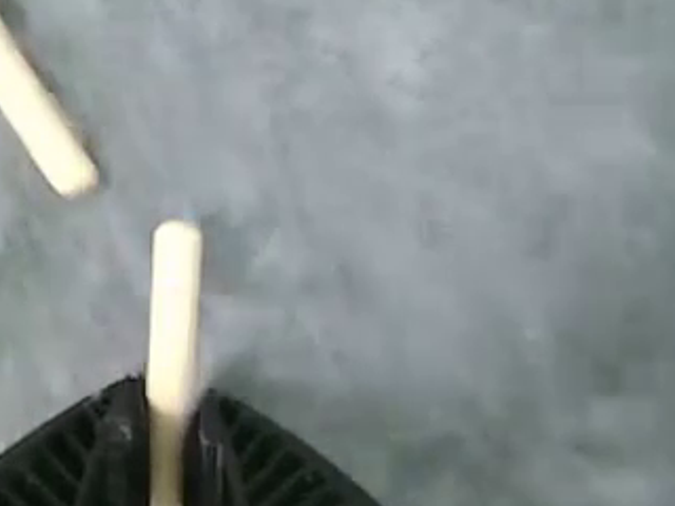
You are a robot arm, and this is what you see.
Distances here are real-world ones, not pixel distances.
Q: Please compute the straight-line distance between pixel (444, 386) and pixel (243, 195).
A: Going straight from pixel (444, 386) to pixel (243, 195) covers 43 mm.
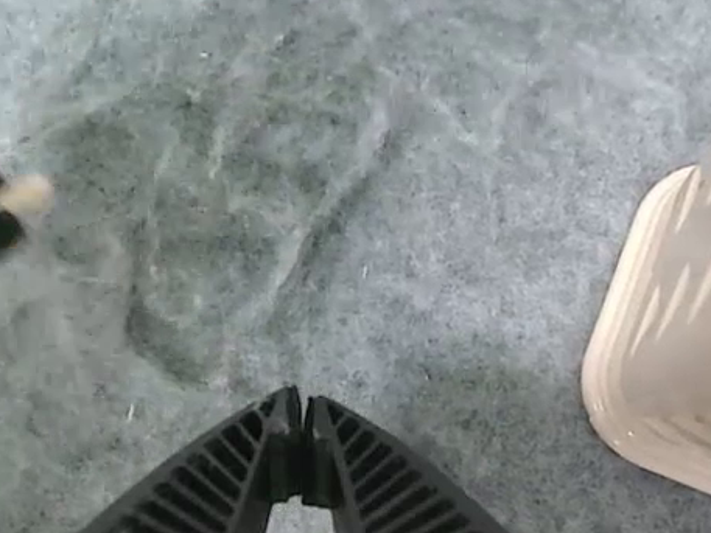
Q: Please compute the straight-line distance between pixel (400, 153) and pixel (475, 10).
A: Going straight from pixel (400, 153) to pixel (475, 10) covers 42 mm.
